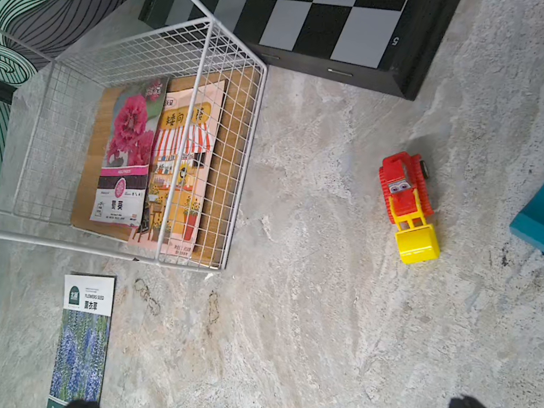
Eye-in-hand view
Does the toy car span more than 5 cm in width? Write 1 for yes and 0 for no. 0
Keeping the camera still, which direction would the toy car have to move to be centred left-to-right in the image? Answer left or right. left
